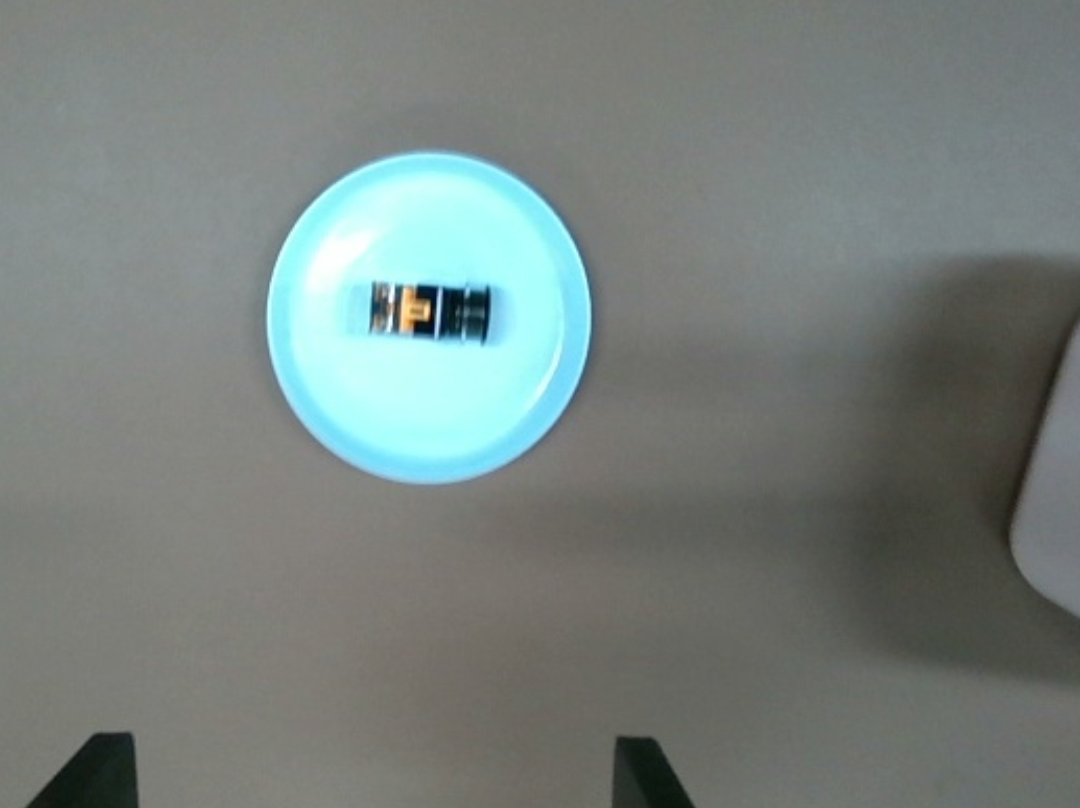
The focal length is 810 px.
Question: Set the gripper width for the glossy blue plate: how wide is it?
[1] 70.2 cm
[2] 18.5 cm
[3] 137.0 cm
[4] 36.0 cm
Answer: 2

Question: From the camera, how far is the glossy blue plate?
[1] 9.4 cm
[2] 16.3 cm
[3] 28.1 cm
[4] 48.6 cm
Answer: 4

